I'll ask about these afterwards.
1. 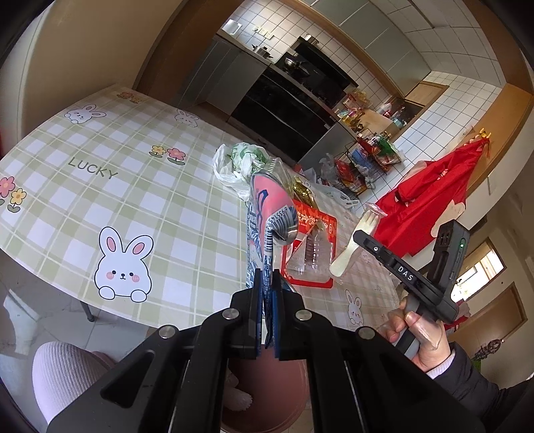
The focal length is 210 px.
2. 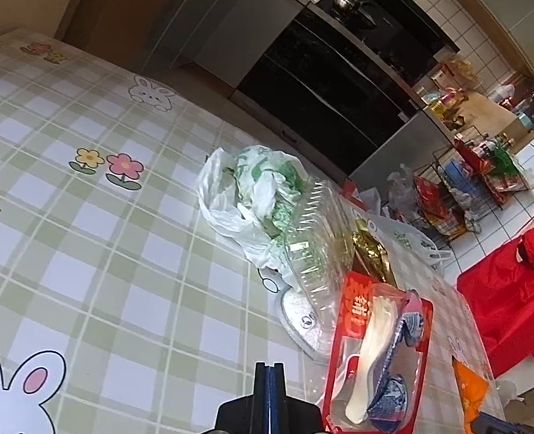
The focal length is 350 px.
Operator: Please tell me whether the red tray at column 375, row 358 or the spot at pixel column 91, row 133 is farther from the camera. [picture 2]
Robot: The spot at pixel column 91, row 133.
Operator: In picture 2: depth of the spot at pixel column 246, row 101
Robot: About 2108 millimeters.
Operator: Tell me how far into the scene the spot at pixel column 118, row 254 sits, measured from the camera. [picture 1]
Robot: About 200 millimeters.
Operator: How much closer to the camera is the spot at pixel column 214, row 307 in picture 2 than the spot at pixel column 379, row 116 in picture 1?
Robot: 1535 millimeters.
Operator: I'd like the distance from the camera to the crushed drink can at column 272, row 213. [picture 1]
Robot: About 131 millimeters.
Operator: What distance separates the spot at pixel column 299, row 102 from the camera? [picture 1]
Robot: About 1840 millimeters.
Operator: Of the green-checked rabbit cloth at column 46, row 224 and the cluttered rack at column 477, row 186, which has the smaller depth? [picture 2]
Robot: The green-checked rabbit cloth.
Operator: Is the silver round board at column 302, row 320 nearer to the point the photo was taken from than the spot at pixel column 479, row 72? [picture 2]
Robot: Yes.
